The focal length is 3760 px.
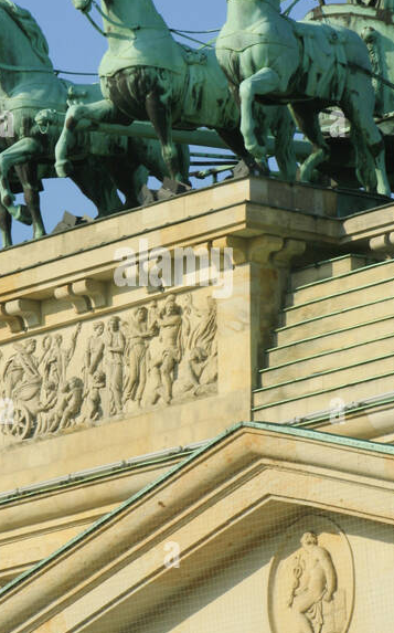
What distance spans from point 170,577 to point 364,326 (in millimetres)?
9486

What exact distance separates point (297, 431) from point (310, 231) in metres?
11.9

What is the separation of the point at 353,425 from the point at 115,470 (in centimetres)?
395

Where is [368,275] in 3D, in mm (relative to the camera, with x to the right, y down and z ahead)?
(2077, -496, 45640)

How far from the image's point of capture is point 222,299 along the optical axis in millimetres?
46722

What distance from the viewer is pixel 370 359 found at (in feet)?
147

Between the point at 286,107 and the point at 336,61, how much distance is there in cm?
90

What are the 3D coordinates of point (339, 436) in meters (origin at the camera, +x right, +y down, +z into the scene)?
(1.33, 1.13, 35.16)

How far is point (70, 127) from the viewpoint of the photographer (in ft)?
166

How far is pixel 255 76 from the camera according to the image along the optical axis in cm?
4888

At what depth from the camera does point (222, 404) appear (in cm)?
4628

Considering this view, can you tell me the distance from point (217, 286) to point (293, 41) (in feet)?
14.0

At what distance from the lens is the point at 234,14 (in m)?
49.5

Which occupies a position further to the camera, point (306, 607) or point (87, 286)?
point (87, 286)

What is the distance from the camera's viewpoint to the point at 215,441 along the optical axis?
36.0 meters

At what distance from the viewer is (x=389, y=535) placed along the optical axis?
34791mm

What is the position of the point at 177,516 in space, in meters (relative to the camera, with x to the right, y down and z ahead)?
(-0.19, 1.92, 36.19)

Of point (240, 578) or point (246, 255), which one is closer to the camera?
point (240, 578)

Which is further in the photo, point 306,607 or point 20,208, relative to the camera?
point 20,208

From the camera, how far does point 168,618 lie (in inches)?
1443

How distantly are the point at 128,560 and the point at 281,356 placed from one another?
9788 millimetres
